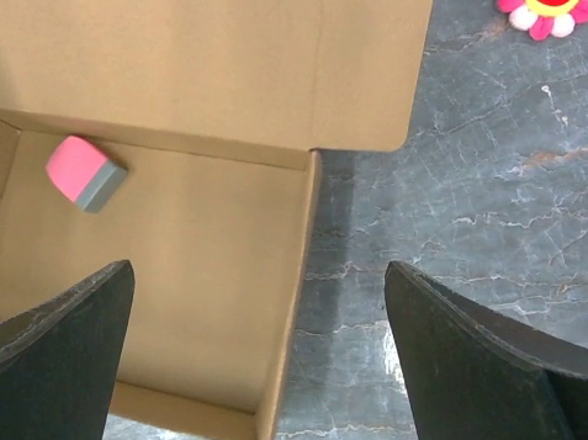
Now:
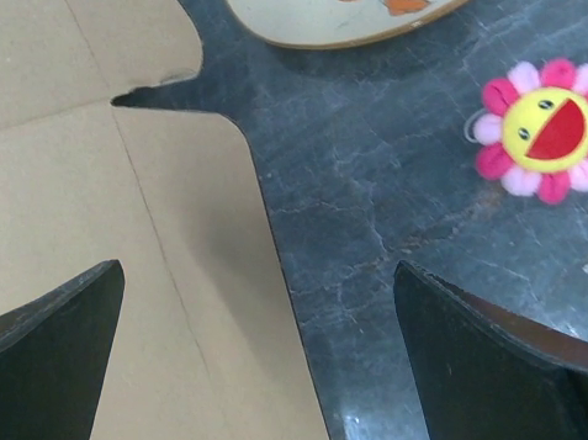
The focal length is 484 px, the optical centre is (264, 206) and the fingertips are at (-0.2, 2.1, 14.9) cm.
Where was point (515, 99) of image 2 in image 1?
out of view
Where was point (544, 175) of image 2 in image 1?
[539, 17]
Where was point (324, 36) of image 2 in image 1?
out of view
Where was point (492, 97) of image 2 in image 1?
out of view
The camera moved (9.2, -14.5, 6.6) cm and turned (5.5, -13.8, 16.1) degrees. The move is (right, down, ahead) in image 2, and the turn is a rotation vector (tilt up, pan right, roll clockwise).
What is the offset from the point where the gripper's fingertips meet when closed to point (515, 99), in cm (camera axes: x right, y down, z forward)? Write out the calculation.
Same point in image 1: out of view, so can't triangulate
Depth by eye ≈ 22.7 cm
Right of the camera ≈ 11.9 cm
Down from the camera ≈ -5.1 cm
Offset = (right, down, depth) − fingertips = (11.9, -5.1, 22.7) − (-0.2, 2.1, 14.9) = (12.1, -7.2, 7.8) cm
If I closed now, would that point be between the fingertips? no
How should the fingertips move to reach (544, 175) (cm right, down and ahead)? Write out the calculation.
Same point in image 1: (539, 17)
Lens distortion: small
Without the rotation = (539, 17) rotated by (-5.5, 13.8, -16.1) degrees = (631, -52)
Disparity in y = -52 − 175 = -227 px
Pixels from centre = -52 − 206 = -258 px
Depth = (focal length × move down − pixels from centre × move ahead) ÷ disparity = (484 × (-14.5) − (-258) × 6.6) ÷ (-227) = (-7018 − (-1702.8)) ÷ (-227) = -5315.2 ÷ (-227) = 23.4 cm
Right of the camera ≈ 13.7 cm
Down from the camera ≈ -1.5 cm
Offset = (right, down, depth) − fingertips = (13.7, -1.5, 23.4) − (-0.2, 2.1, 14.9) = (13.9, -3.6, 8.5) cm
If I closed now, would that point be between the fingertips? no
